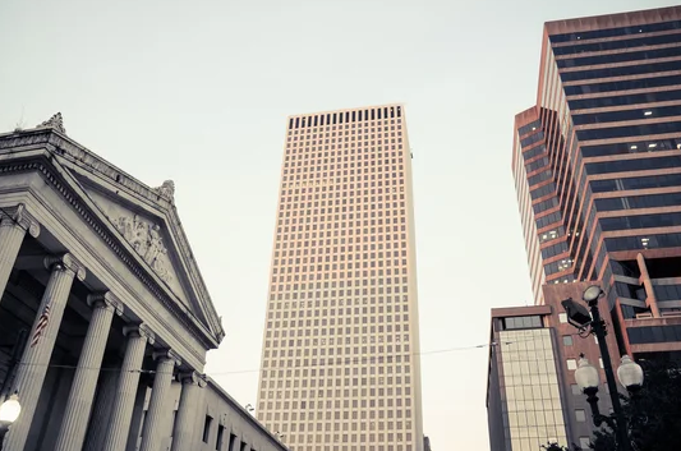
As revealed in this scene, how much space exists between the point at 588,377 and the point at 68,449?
1011 inches

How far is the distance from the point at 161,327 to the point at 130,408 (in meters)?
6.04

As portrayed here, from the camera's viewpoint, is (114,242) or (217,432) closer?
(114,242)

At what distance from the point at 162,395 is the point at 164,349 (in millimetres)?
3071

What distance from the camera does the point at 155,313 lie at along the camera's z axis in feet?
120

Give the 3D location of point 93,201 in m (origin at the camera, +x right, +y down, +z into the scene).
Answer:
(-13.78, -1.35, 30.34)

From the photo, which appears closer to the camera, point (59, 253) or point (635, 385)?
point (635, 385)

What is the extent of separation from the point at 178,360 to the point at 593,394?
3247 cm

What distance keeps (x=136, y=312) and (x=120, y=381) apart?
14.0 ft

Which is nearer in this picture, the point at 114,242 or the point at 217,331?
the point at 114,242

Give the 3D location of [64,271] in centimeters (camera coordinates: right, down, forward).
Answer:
(-1433, 239, 2818)

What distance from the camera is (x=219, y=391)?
49700 millimetres

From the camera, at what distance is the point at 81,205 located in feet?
95.8

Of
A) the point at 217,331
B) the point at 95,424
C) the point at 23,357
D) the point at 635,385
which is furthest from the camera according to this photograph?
the point at 217,331

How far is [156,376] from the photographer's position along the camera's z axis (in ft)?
124

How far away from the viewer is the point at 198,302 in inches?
1673

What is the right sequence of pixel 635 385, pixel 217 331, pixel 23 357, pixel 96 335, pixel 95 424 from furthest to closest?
pixel 217 331 > pixel 95 424 > pixel 96 335 > pixel 23 357 > pixel 635 385

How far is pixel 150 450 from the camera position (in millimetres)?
35005

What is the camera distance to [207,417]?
49.0 metres

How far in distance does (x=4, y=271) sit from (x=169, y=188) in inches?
596

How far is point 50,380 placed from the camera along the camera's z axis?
36.5 meters

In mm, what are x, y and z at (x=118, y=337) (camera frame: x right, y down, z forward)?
(-15823, 7999, 38663)

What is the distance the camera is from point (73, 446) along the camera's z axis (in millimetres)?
27774
